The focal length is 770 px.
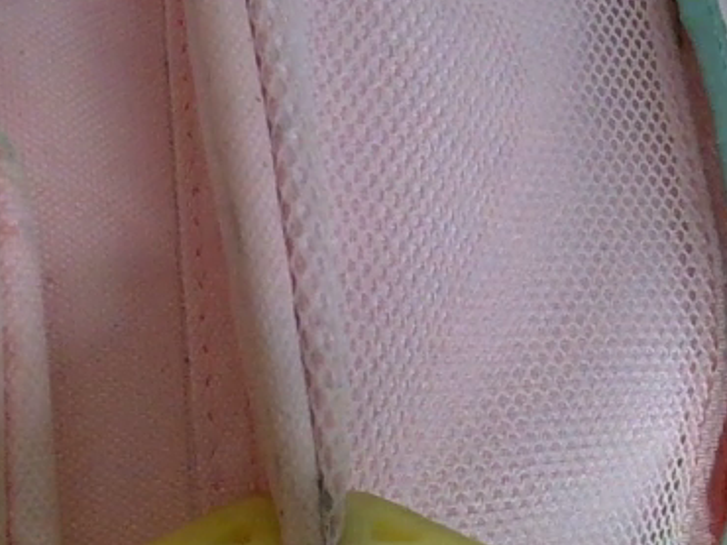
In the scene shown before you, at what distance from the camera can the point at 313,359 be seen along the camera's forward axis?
0.260 ft

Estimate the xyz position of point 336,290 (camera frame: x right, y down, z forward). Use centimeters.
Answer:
(-0.3, 0.2, 8.2)

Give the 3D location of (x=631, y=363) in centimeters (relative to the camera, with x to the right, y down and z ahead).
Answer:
(3.8, 1.3, 11.3)

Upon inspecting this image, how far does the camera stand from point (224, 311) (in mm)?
91

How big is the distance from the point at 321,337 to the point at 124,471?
3.6 cm

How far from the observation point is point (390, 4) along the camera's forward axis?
0.10 metres

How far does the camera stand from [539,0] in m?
0.11

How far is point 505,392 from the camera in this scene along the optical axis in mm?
103

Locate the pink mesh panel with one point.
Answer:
[492, 176]

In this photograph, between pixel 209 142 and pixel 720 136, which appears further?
pixel 720 136

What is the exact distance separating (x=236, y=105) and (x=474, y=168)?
36 millimetres

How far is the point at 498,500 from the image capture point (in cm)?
10.1

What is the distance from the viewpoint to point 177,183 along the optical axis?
9.9 cm

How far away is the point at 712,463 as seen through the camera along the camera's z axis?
4.80 inches

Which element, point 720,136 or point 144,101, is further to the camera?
point 720,136

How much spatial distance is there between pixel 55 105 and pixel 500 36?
0.202 feet

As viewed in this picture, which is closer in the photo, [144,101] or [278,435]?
[278,435]
